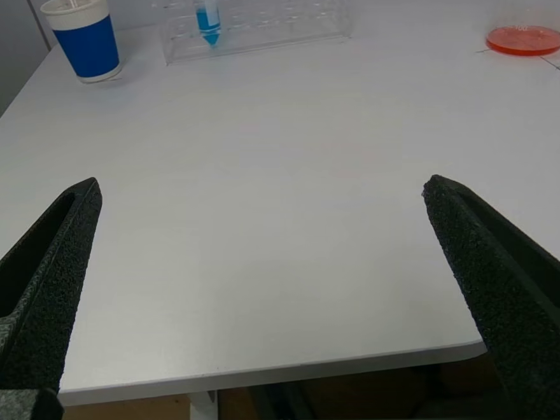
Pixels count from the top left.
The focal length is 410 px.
Q1. I'd like to know how much farther the spot at pixel (526, 35) is than the spot at pixel (447, 305) from where the camera is. (Unit: centimetres)
A1. 20.5

Q2. I'd like to know how much farther the blue tube at (209, 16) is than the spot at pixel (179, 156) from where the camera is. (Unit: centimetres)
A2. 14.2

Q3. I'd like to know how much farther the spot at pixel (525, 66) is than the spot at pixel (380, 322) from where the camera is. (Unit: centimetres)
A3. 19.3

Q4. I'd like to know how much farther the spot at pixel (322, 368) is than the spot at pixel (452, 229) from where the camera is. (Unit: centimetres)
A4. 10.9

Q5. Measure the straight-line distance from the spot at pixel (380, 322) to the blue tube at (209, 16). (Unit: centimetres)
A5. 43.3

